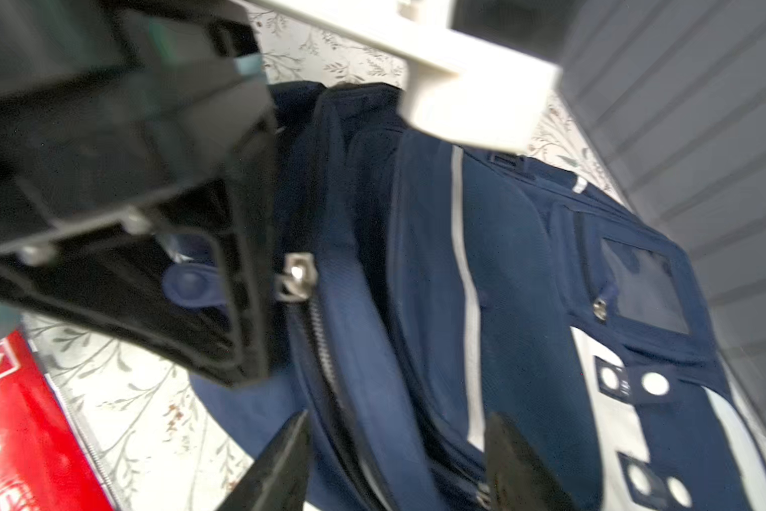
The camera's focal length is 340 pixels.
Query: Would the NumPy slice img[:, img.shape[1] // 2:] include the part of the bag at (554,282)?
1. yes
2. no
Result: 1. yes
Query: Should the camera swing right or left to carry the bag at (554,282) away from the centre of the view?
1. right
2. left
Result: 2. left
